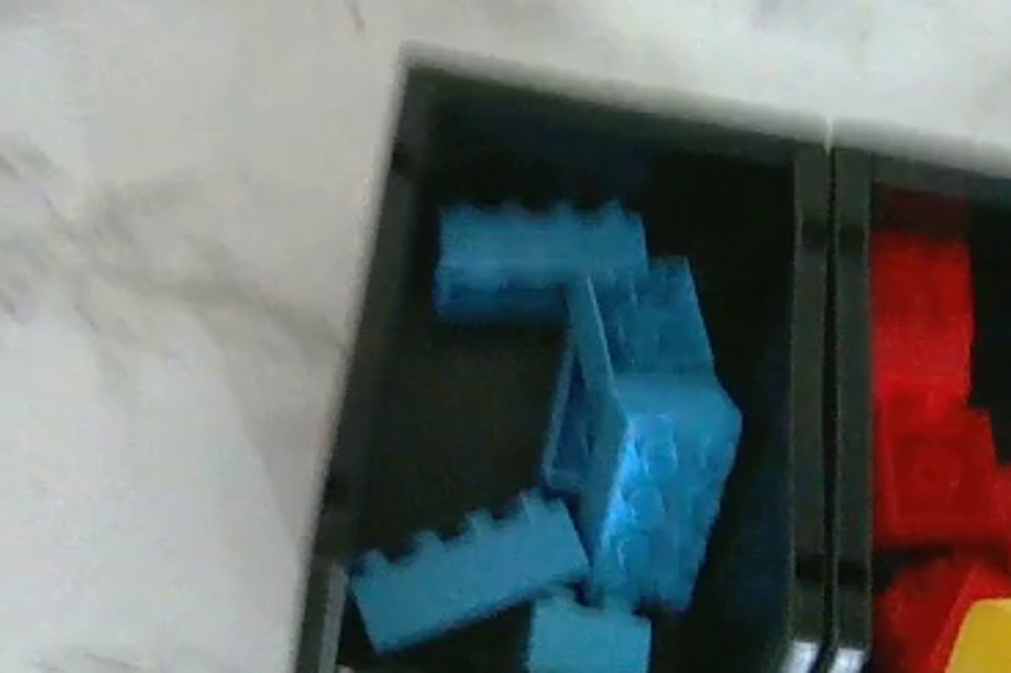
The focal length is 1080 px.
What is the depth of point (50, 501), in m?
0.324
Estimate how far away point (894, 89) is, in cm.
40.2
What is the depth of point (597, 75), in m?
0.395
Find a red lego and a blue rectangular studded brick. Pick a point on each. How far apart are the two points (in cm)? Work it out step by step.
Red lego: pixel (921, 278), depth: about 32.2 cm
Blue rectangular studded brick: pixel (487, 569), depth: about 28.2 cm
Gap across the image: about 15.5 cm
Depth gap = 32.2 - 28.2 = 4.0 cm
Straight-line distance = sqrt(gap across the image^2 + depth gap^2) = sqrt(15.5^2 + 4.0^2) = 16.0 cm
